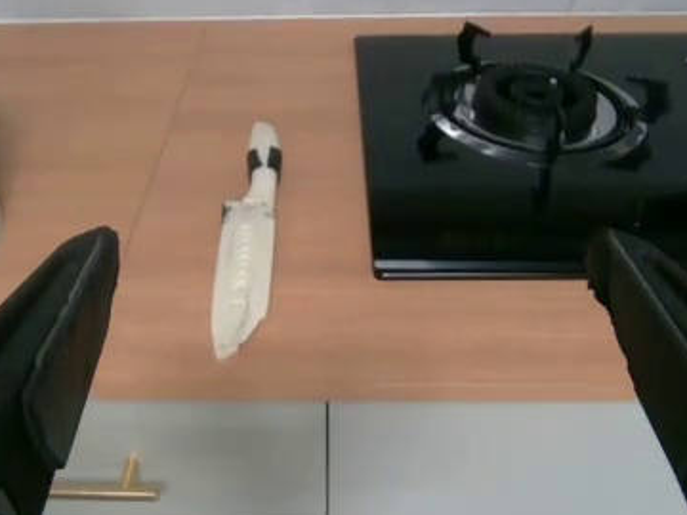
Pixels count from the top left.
Estimate the camera's range to the black gas stove at (619, 164). Give it in inches.
=> Looking through the camera, the black gas stove at (619, 164) is about 21.4 in away.
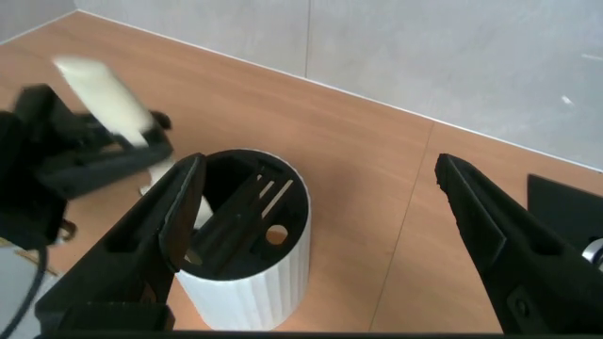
Estimate the camera's range to the holder at (247, 239). Give it in inches.
=> Looking through the camera, the holder at (247, 239) is about 11.2 in away.
